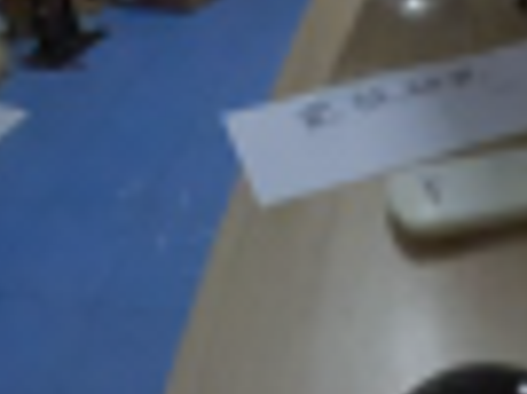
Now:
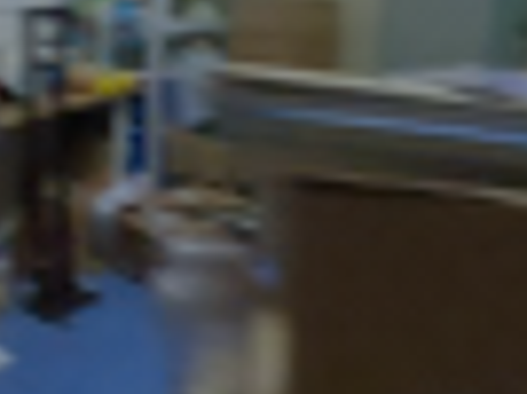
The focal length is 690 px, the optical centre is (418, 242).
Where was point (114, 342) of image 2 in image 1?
[134, 69]
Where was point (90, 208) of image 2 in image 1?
out of view
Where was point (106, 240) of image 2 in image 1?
out of view
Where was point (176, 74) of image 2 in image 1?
out of view
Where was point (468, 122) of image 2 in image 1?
out of view
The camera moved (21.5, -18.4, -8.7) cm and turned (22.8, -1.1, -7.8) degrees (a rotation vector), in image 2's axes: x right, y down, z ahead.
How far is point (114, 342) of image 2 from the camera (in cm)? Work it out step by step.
Match in image 1: (134, 69)
Lens distortion: too large to triangulate
Depth by eye ~ 223.3 cm
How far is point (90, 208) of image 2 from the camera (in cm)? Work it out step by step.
Match in image 1: out of view, so can't triangulate
Depth by eye ~ 273.6 cm
